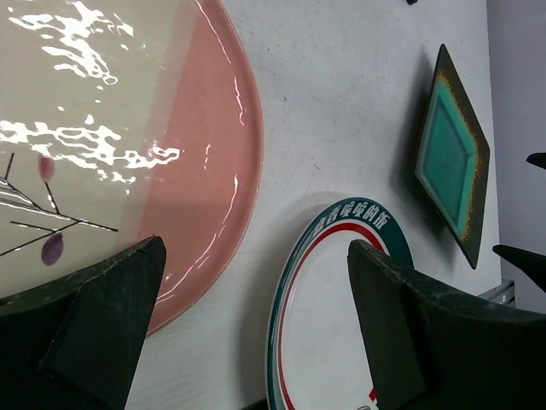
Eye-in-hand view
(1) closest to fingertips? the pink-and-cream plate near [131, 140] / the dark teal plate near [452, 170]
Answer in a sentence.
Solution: Relative to the fingertips, the closer of the pink-and-cream plate near [131, 140] and the dark teal plate near [452, 170] is the pink-and-cream plate.
